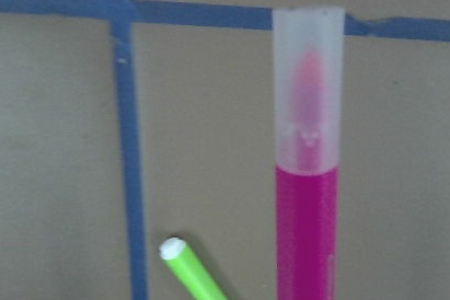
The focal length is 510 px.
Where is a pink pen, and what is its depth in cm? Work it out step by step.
Location: (309, 34)
Edges: (277, 230), (335, 230)
Size in pixels = 335 - 277 = 58 px
True size ≈ 1.4 cm
Depth = focal length × true size / size in pixels = 510 × 1.4 / 58 = 12.3 cm
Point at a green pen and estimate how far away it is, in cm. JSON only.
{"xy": [180, 256], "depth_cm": 28.1}
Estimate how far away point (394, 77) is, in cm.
25.1
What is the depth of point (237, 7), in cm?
23.1
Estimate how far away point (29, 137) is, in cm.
25.6
